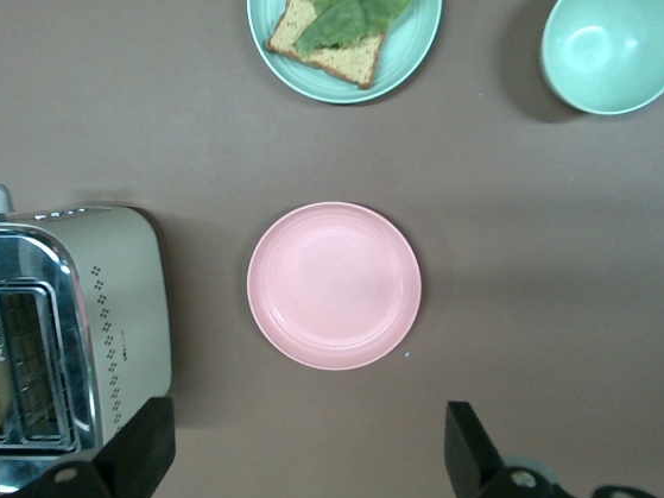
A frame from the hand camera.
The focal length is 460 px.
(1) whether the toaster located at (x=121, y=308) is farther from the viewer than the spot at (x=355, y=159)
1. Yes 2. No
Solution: 2
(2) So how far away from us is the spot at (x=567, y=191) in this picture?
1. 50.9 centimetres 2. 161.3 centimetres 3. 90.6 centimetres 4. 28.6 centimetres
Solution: 1
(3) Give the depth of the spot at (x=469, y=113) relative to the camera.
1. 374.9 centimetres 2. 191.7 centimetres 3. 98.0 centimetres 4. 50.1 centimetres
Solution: 4
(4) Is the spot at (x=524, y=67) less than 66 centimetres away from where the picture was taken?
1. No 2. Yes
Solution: 2
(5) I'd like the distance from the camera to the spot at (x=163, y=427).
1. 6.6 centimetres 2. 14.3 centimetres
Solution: 2
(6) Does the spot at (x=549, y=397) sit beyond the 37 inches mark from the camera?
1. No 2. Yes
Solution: 1
